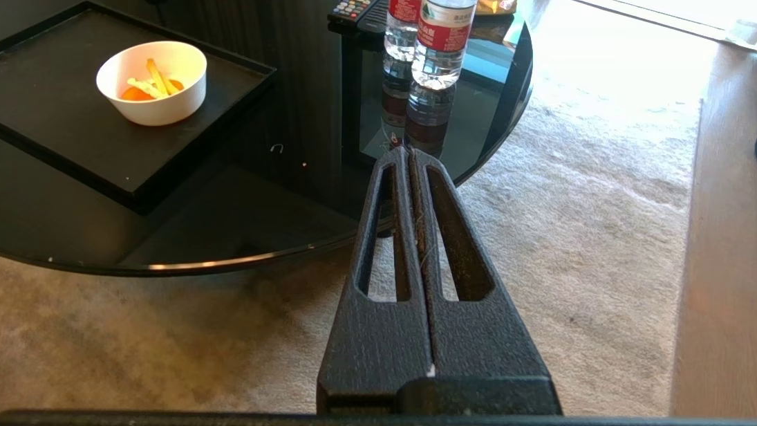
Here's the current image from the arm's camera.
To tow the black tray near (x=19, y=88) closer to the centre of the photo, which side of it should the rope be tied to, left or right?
right
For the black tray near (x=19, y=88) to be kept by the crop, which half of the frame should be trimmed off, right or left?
right
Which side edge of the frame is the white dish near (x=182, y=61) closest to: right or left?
left
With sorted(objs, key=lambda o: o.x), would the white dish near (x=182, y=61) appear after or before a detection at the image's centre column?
before
